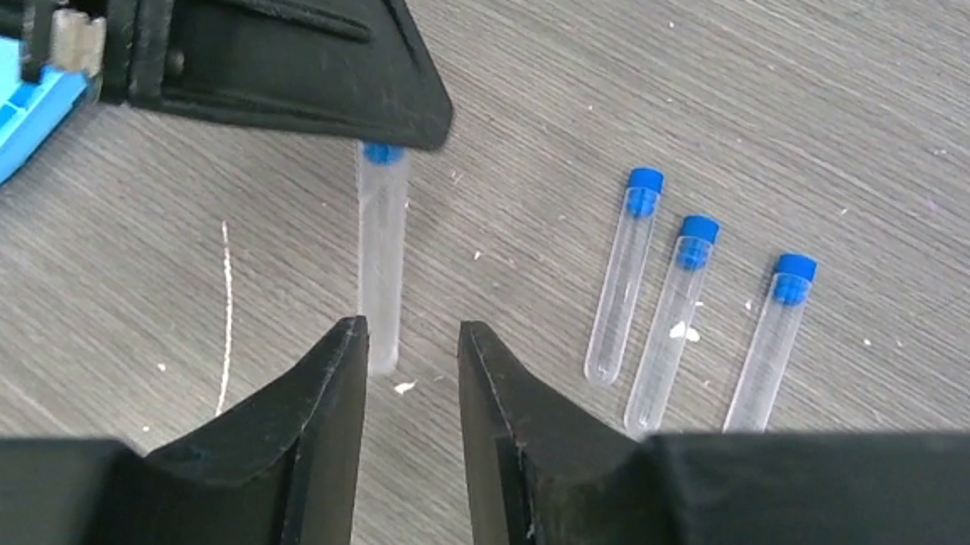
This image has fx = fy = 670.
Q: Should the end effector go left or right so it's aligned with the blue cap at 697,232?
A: Right
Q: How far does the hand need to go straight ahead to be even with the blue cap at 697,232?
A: Roughly 8.3 cm
